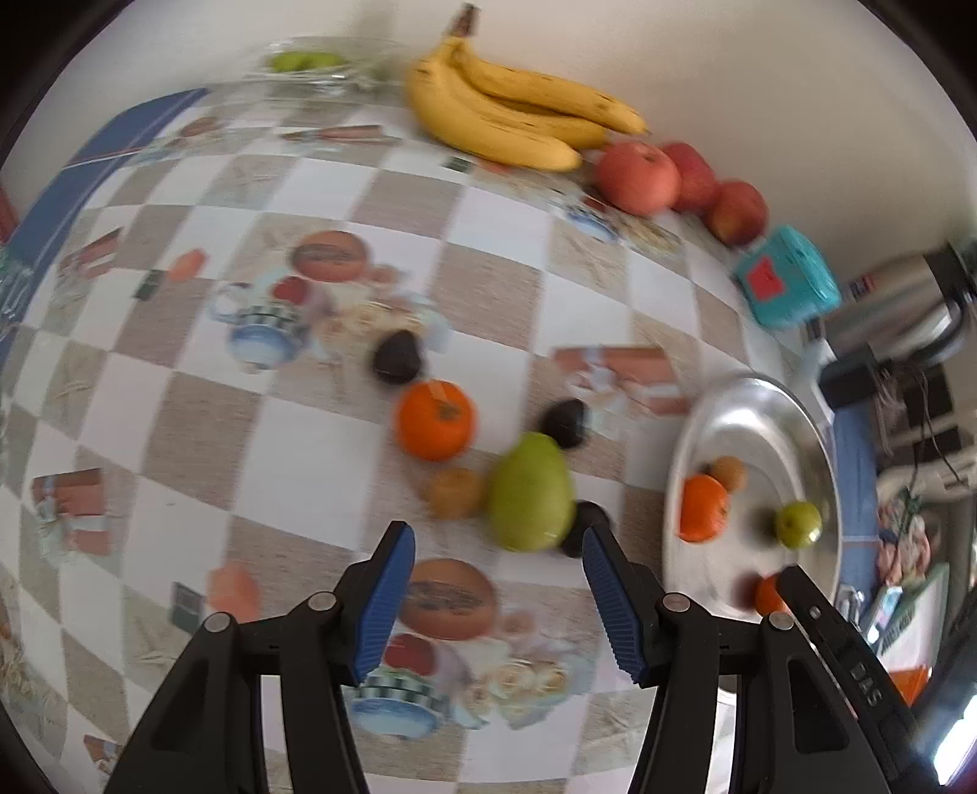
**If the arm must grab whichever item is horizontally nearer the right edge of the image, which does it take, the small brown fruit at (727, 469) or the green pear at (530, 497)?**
the small brown fruit

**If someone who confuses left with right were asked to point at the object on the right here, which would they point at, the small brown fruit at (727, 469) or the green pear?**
the green pear

